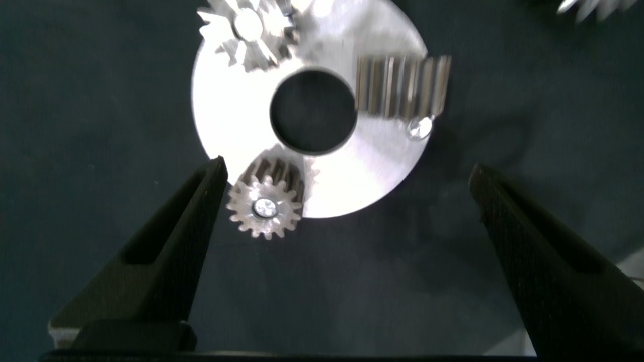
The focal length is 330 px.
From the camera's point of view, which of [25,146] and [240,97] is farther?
[25,146]

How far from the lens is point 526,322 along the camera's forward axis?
0.09m

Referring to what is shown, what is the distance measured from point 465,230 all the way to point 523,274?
14.1 cm

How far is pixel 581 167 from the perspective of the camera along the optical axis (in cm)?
20.6

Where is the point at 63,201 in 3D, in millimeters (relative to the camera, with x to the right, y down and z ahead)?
(-175, 14, 220)

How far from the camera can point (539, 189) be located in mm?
212

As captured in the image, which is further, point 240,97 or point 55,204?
point 55,204

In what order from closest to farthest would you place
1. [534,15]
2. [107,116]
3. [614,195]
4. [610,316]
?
1. [610,316]
2. [534,15]
3. [107,116]
4. [614,195]

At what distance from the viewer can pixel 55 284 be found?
251 millimetres

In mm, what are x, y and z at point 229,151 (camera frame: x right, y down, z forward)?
(-55, -17, 194)

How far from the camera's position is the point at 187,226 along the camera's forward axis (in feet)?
0.29

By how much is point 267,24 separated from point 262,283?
0.600ft

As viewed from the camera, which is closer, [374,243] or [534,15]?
[534,15]

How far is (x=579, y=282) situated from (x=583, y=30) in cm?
16.3

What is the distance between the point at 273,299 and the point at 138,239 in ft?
0.62

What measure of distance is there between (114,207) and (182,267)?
0.561 feet

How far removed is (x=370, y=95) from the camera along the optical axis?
0.492 feet

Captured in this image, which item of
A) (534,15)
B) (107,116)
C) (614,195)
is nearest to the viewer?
(534,15)

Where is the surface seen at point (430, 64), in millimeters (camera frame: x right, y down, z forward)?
(46, -49, 137)

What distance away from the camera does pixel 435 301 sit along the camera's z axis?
0.830 feet

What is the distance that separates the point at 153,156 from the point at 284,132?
8.5 cm

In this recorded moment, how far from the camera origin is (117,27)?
0.17 metres

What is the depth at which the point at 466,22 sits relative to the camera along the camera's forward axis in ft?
0.56
